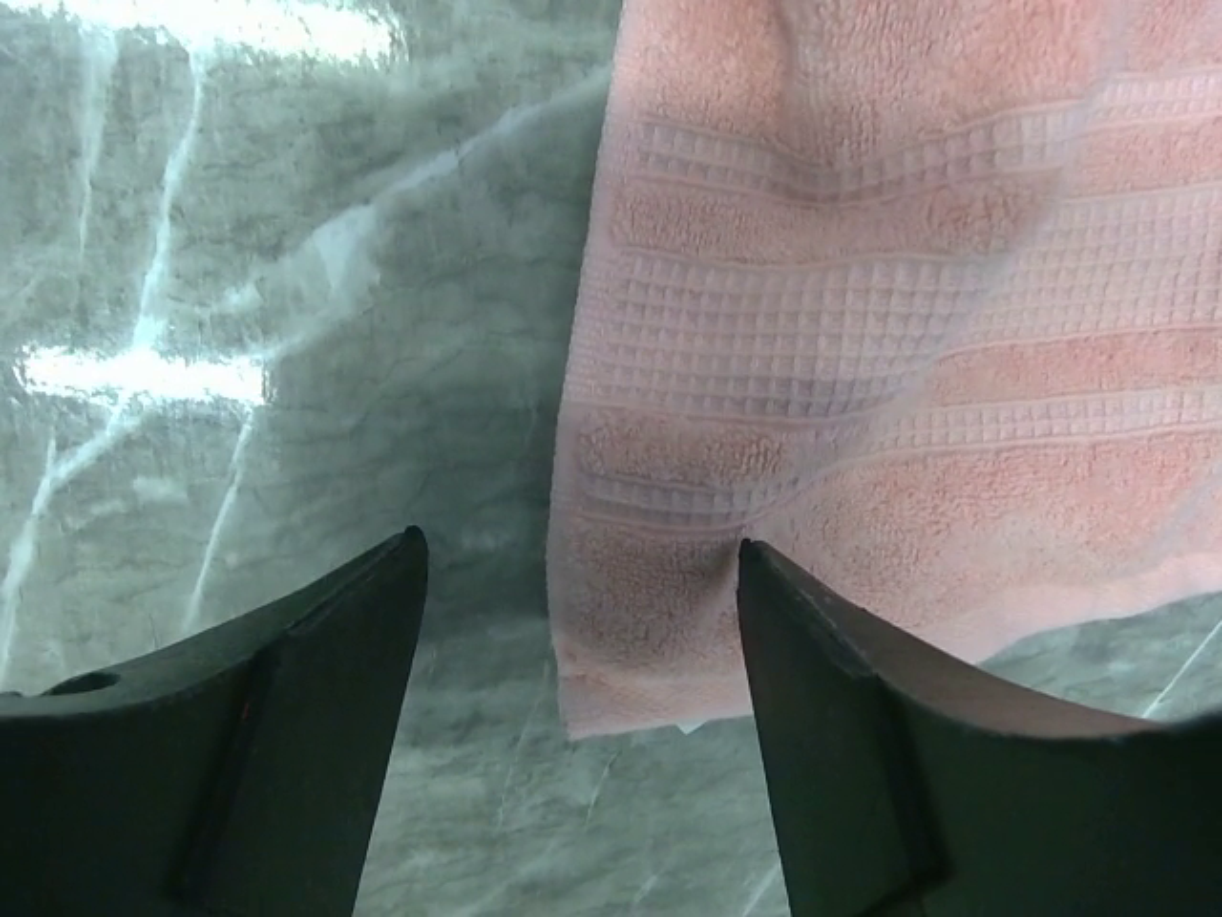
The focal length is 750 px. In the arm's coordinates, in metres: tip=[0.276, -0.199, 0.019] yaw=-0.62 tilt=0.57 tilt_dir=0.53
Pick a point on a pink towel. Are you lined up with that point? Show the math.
Pink towel: pixel (898, 333)
Where the gripper would land: (578, 552)
Gap right in the picture ~ 0.060 m
Gap up in the picture ~ 0.043 m
Picture right, in the arm's axes = (cos(yaw), sin(yaw)) = (cos(-0.62), sin(-0.62)) = (0.814, -0.581)
Picture up, in the arm's axes = (-sin(yaw), cos(yaw)) = (0.581, 0.814)
Move = gap right * picture right + gap up * picture up = 0.060 * (0.814, -0.581) + 0.043 * (0.581, 0.814) = (0.074, 0.000) m
Target = tip + move = (0.276, -0.199) + (0.074, 0.000) = (0.350, -0.199) m
Distance to move = sqrt(0.074**2 + 0.000**2) = 0.074 m
Lined up (within 0.02 m)? 0.074 >= 0.02, so no
